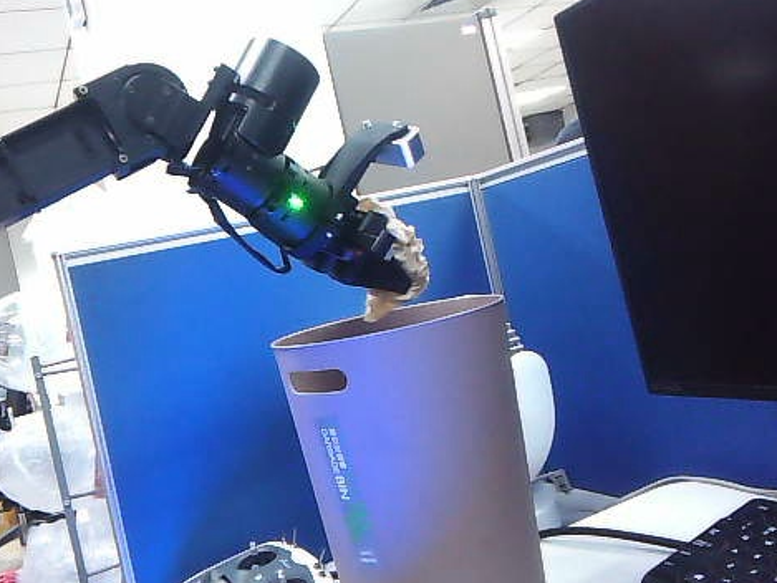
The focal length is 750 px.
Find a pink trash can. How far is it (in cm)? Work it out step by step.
Location: (415, 474)
Endpoints: (319, 507), (525, 463)
Apparent size = sqrt((525 - 319)^2 + (507 - 463)^2) = 211 px
True size: about 16.6 cm
Distance = focal length * true size / apparent size = 750 * 16.6 / 211 = 59.0 cm
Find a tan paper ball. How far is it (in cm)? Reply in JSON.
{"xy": [419, 274], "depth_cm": 60.5}
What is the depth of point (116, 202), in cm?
205.6
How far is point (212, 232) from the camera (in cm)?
92.0
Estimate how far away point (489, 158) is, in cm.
237.2
